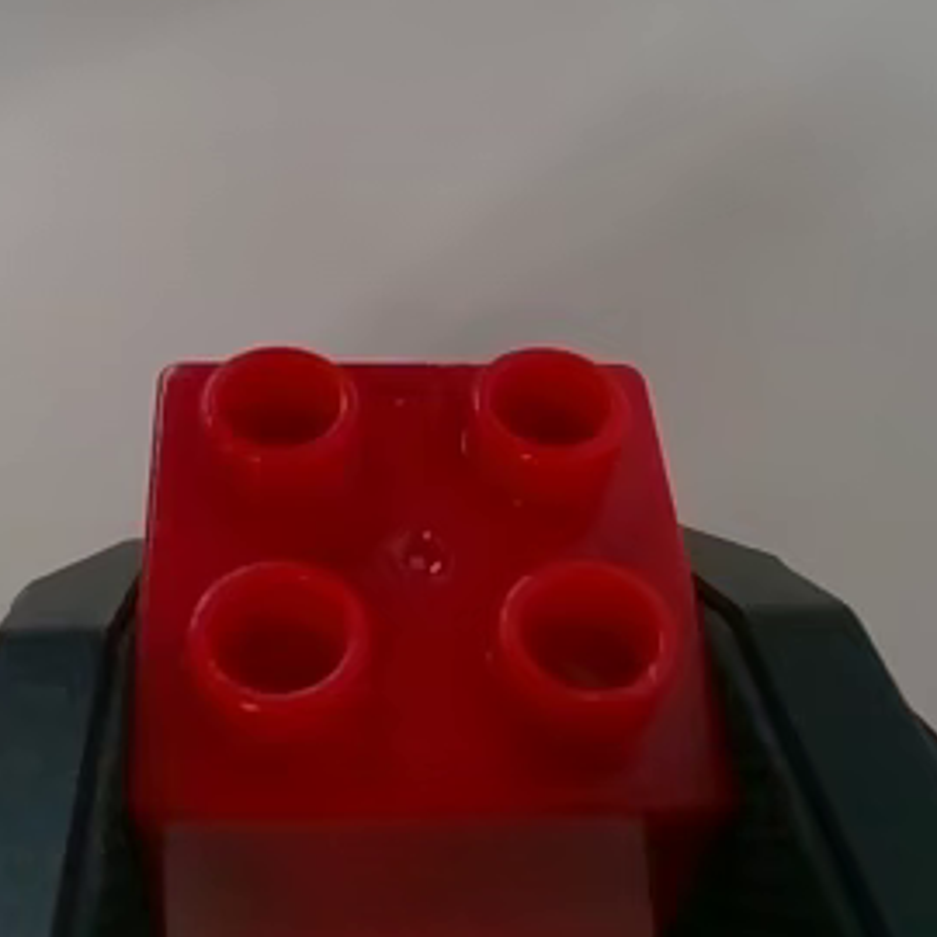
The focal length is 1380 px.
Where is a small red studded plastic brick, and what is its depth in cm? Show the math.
Pixel: (428, 692)
Edge pixels: (133, 695), (709, 695)
Span in pixels = 709 - 133 = 576 px
Real span: about 3.0 cm
Distance = focal length * real span / span in pixels = 1380 * 3.0 / 576 = 7.2 cm
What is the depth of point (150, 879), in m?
0.072
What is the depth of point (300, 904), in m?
0.074
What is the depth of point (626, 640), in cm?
7.1
